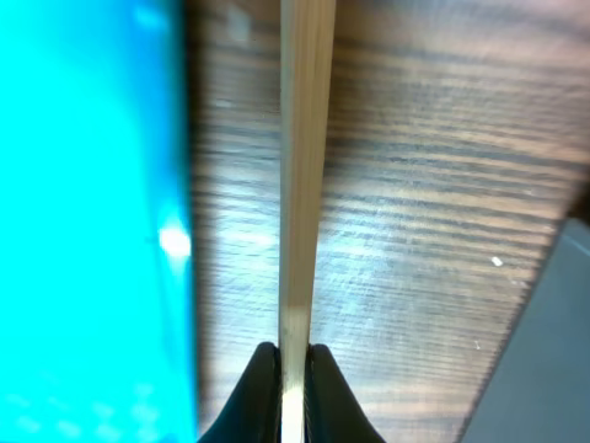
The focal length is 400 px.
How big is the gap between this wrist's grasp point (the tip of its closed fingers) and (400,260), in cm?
4.6

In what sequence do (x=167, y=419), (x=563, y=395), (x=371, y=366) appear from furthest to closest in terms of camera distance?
(x=167, y=419), (x=371, y=366), (x=563, y=395)

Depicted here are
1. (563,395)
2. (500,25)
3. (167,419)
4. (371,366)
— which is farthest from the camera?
(167,419)

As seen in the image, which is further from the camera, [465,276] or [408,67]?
[465,276]

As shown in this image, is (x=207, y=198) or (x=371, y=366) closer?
(x=207, y=198)

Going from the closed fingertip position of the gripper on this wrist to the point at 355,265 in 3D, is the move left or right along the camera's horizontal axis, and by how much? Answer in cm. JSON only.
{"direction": "right", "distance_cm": 1.9}

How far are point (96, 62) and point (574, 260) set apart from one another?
0.128 meters

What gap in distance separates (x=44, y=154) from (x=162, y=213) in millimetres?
34

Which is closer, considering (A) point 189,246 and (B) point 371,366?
(A) point 189,246

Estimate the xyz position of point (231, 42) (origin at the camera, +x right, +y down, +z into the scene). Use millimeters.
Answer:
(-14, -41, 91)

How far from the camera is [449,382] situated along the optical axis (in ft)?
0.476

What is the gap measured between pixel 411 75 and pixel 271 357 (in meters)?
0.070

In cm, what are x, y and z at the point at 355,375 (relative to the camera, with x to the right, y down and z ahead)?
(2.2, 5.7, 14.7)

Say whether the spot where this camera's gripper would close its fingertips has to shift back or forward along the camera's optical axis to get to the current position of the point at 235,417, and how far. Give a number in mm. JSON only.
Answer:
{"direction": "back", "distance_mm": 35}

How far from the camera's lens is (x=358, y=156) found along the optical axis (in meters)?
0.103

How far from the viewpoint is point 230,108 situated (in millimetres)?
99

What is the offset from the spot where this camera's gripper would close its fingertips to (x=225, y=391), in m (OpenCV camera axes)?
(-0.026, 0.033, 0.063)

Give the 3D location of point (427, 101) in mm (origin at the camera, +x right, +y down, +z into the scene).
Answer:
(31, -28, 94)

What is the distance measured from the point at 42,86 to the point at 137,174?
0.030m

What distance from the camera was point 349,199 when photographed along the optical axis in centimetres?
11.0

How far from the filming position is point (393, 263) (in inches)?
4.71

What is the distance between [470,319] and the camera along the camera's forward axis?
0.423ft

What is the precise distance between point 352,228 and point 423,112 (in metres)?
0.037

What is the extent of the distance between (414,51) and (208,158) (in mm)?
57

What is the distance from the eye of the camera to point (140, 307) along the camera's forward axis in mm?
132

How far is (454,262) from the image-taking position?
4.65 inches

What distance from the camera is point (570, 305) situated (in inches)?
4.10
